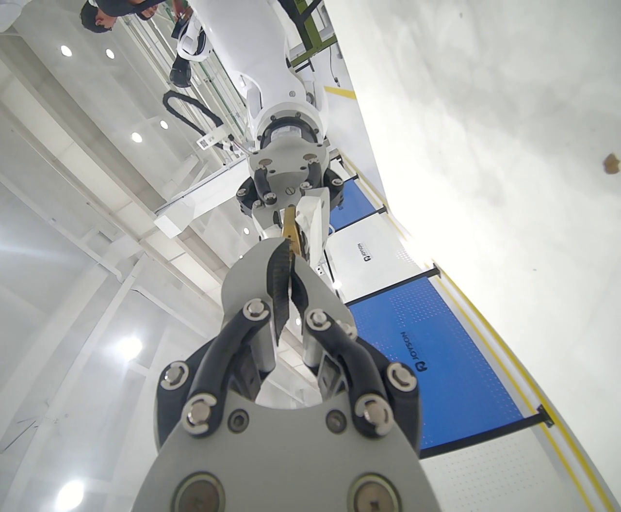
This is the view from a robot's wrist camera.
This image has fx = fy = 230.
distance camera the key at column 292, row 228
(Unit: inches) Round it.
6 inches
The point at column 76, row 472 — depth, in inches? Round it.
83 inches
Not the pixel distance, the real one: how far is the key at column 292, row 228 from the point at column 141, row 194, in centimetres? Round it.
507 centimetres
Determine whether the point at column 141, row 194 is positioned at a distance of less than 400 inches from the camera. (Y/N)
Y
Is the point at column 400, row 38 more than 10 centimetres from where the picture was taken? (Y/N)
Y
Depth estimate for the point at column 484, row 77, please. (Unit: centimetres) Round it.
19 centimetres
